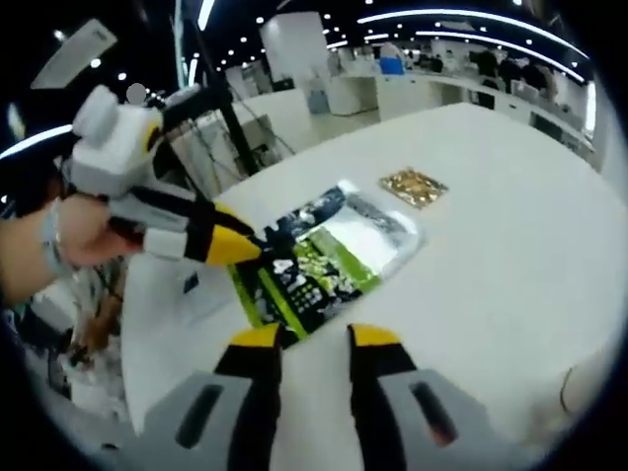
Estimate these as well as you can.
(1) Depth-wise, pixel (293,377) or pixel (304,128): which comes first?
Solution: pixel (293,377)
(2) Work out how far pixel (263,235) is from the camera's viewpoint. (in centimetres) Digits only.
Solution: 21.1
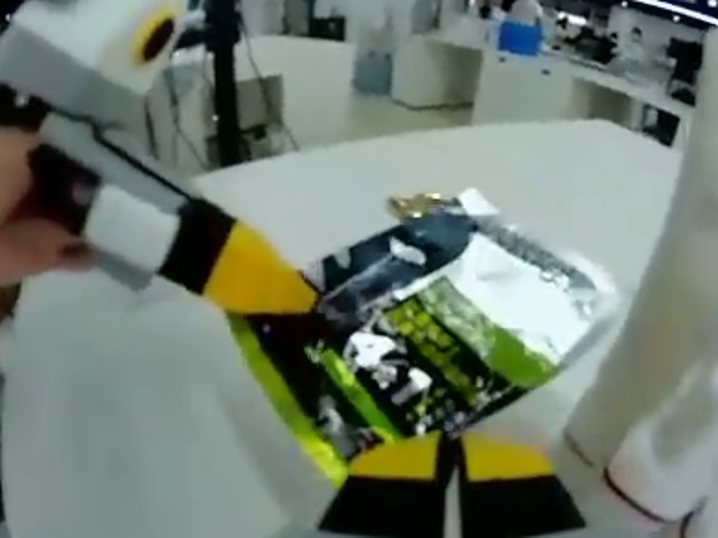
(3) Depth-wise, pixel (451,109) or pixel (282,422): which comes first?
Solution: pixel (282,422)
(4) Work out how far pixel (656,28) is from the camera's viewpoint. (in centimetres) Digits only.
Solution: 271.1
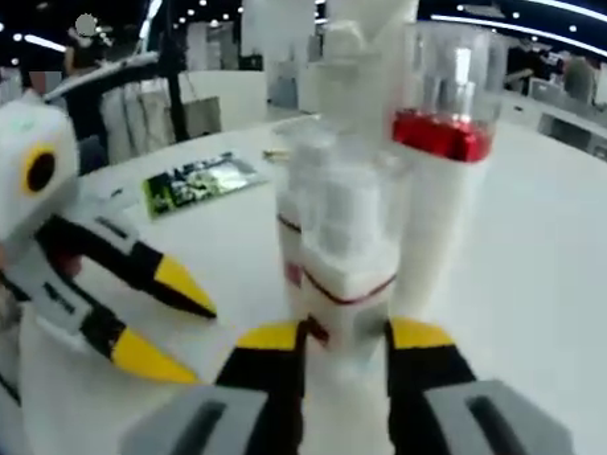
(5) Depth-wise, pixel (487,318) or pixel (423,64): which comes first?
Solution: pixel (423,64)
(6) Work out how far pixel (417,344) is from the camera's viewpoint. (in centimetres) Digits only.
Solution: 8.8
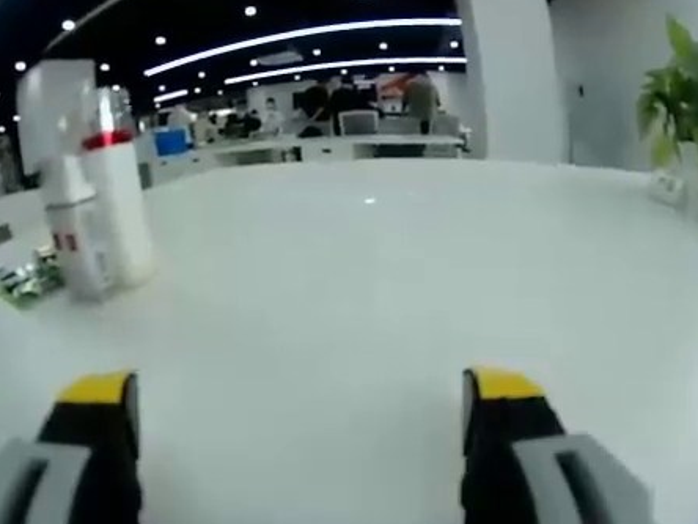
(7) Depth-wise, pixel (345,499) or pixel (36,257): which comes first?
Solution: pixel (345,499)
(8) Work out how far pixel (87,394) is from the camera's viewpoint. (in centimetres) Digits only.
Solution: 7.4
